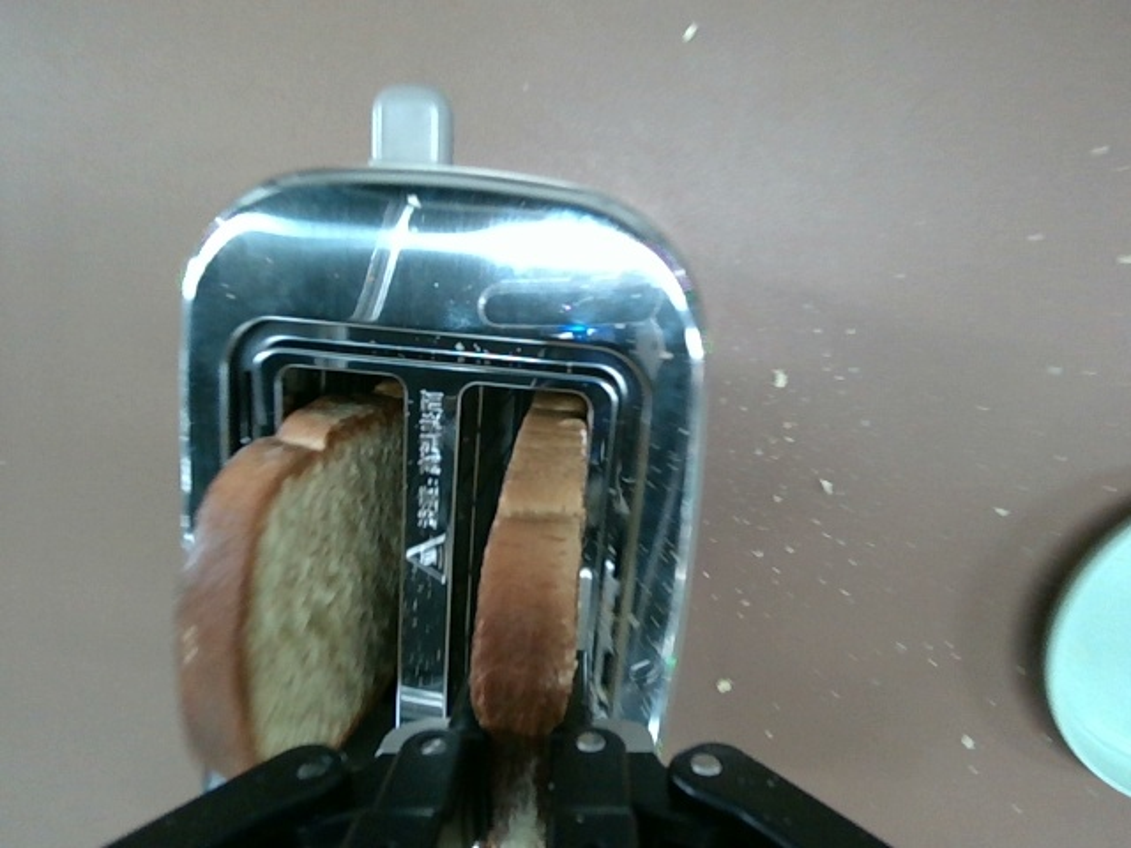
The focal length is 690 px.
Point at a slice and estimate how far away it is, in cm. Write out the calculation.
Pixel: (532, 566)
Edges: (475, 617), (574, 624)
Size in the image = sqrt((574 - 475)^2 + (624 - 617)^2) = 99 px
Real size: about 1.9 cm
Distance = focal length * real size / size in the image = 690 * 1.9 / 99 = 13.2 cm
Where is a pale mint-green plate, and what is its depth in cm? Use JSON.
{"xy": [1100, 672], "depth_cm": 38.9}
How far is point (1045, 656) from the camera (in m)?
0.381
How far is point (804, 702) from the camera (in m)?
0.407
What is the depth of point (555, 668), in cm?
12.6
